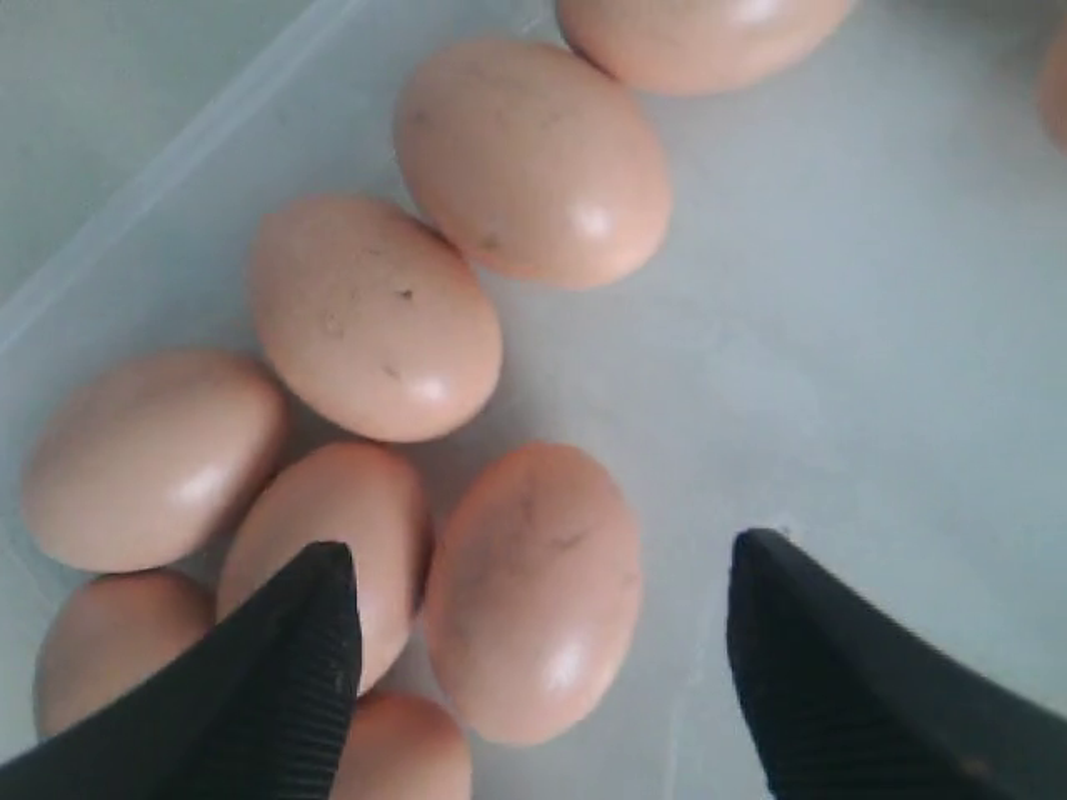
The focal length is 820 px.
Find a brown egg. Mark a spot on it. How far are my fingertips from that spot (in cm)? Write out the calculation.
Where the fingertips would meet: pixel (542, 599), depth ≈ 12.0 cm
Brown egg: pixel (530, 157), depth ≈ 15.0 cm
Forward = object depth - fingertip depth = 15.0 - 12.0 = 3.0 cm
Right of the fingertips ≈ -0.2 cm
Down from the fingertips ≈ -7.2 cm
Distance = √(forward² + right² + down²) = √(3.0² + (-0.2)² + (-7.2)²) = 7.8 cm
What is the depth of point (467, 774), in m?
0.177
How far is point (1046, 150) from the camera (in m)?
0.179
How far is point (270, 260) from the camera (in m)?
0.160
